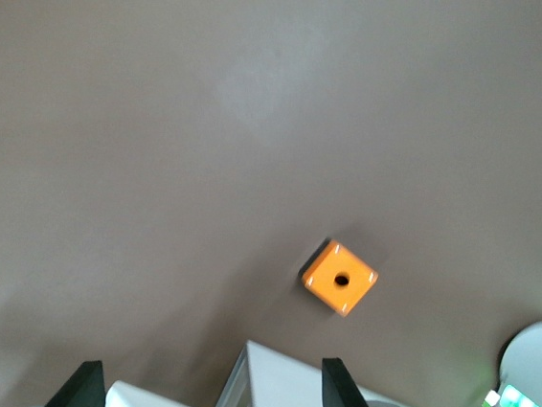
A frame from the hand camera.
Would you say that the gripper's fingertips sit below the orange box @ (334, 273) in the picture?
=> Yes.
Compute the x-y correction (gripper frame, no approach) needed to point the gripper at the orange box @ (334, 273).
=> Right by 15.0 centimeters, down by 4.0 centimeters.
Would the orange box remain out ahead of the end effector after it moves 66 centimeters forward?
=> No.
